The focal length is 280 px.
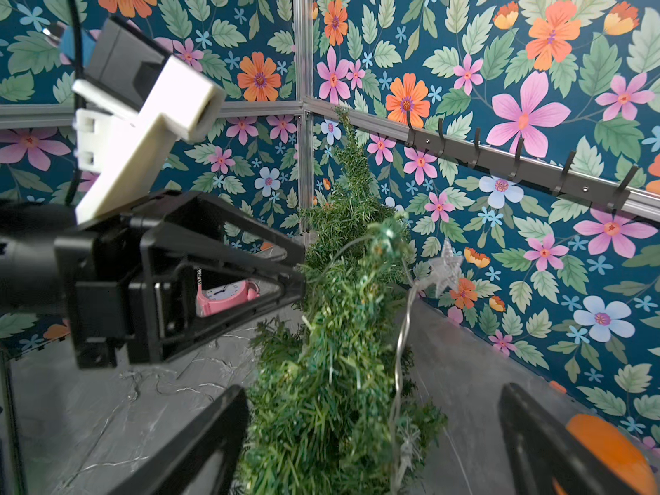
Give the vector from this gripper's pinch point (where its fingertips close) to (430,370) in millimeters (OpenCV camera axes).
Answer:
(207, 199, 483)

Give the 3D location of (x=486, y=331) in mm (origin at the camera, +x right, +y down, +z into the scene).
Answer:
(387, 192, 640)

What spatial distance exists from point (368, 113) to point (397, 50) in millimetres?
146

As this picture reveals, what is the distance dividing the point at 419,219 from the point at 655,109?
442 millimetres

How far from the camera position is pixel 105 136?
14.6 cm

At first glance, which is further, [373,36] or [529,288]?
[373,36]

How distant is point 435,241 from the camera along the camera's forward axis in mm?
673

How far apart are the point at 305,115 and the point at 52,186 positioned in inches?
22.99

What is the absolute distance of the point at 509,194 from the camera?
0.509 m

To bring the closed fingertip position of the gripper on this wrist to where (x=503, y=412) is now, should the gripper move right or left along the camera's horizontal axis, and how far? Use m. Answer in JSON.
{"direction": "right", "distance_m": 0.047}

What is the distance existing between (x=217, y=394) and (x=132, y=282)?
1.601 feet

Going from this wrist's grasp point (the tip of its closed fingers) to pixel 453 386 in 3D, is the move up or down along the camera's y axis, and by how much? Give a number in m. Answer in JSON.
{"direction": "down", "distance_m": 0.219}

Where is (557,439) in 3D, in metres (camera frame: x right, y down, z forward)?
(0.057, 0.045, 0.063)

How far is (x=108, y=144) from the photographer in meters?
0.148

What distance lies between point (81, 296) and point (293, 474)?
16.0cm

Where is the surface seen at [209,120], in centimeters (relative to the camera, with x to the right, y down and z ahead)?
(-6.3, -6.4, 15.8)

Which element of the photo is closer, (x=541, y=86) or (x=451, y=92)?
(x=541, y=86)

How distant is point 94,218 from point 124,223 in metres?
0.012

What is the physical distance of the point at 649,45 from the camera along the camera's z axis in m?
0.300

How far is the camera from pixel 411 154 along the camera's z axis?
0.648 metres

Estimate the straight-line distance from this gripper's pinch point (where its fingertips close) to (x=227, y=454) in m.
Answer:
0.050

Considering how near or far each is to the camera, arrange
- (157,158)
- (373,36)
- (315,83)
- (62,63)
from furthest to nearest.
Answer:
(315,83) > (373,36) > (62,63) > (157,158)

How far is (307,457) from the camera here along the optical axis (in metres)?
0.199

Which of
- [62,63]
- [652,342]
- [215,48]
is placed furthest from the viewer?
[215,48]

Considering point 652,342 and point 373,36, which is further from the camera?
point 373,36

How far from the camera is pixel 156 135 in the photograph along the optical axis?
0.150 m

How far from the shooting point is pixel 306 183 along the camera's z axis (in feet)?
3.214
